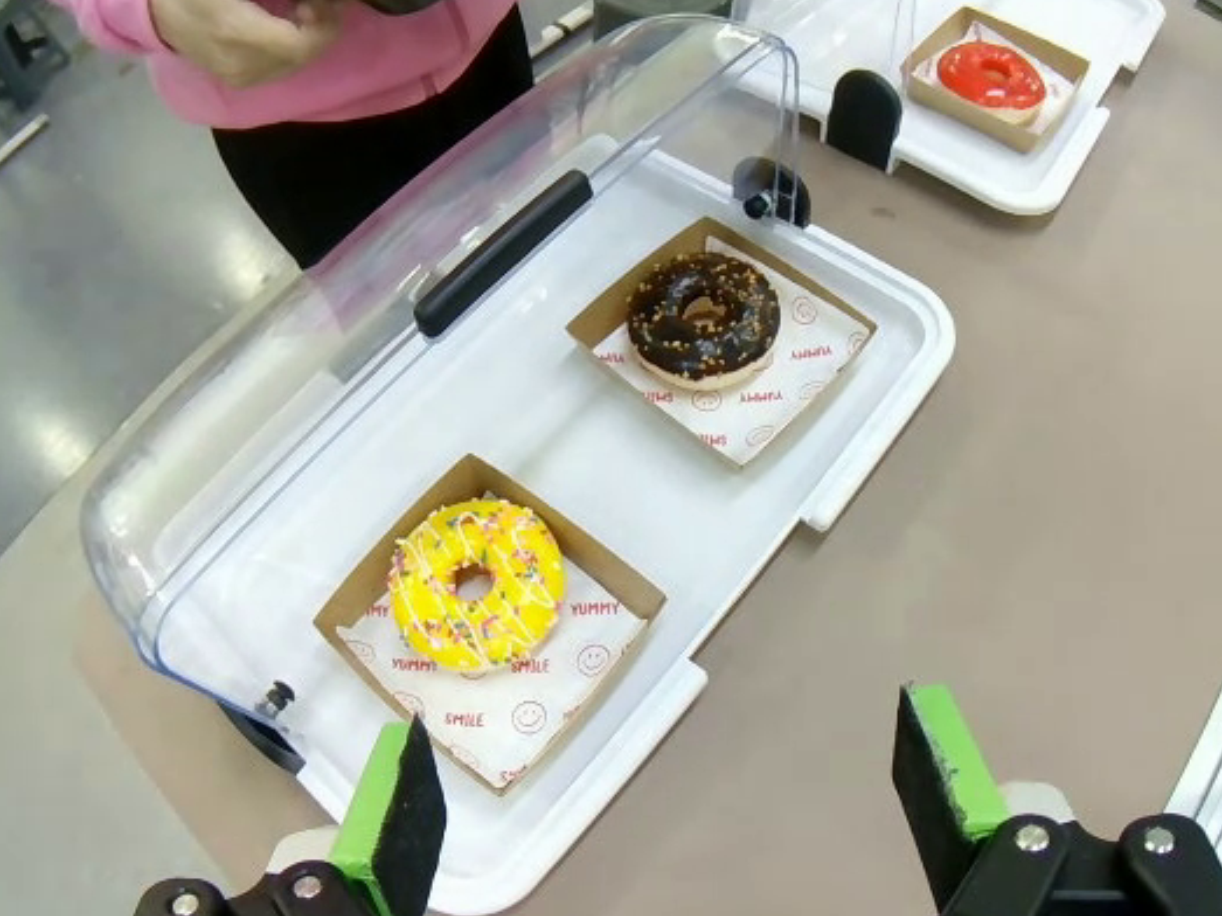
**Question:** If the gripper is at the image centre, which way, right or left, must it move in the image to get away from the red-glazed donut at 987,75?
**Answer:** left

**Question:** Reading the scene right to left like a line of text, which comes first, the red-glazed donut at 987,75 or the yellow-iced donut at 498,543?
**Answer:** the red-glazed donut

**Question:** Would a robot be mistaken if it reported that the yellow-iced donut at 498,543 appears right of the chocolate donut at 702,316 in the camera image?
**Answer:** yes

